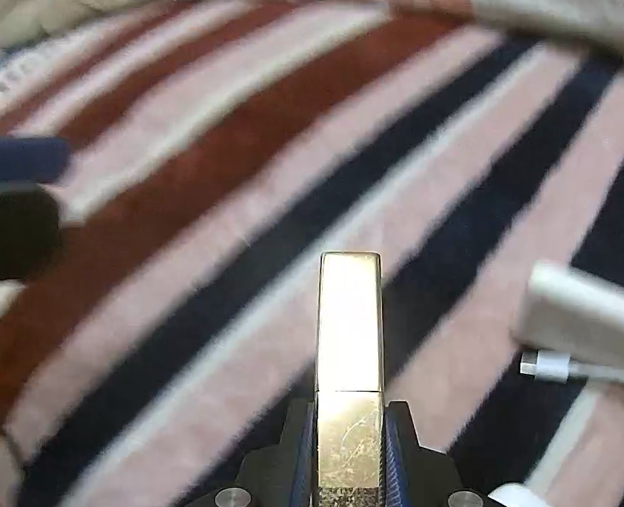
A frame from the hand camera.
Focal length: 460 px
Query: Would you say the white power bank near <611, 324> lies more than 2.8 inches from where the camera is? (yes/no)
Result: yes
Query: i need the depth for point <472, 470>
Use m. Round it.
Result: 0.15 meters
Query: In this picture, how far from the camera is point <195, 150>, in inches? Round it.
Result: 11 inches
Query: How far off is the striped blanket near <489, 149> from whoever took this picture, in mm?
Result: 249 millimeters
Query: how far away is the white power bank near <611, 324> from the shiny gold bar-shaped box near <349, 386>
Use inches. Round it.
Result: 4 inches
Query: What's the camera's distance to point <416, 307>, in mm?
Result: 192 millimeters
